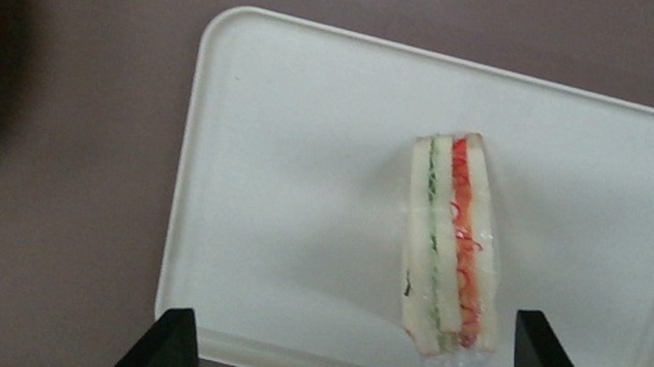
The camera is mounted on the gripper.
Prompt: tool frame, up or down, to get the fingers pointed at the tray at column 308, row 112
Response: up

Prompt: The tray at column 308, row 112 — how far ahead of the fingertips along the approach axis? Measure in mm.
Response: 232 mm

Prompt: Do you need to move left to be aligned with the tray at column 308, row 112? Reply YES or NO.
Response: YES

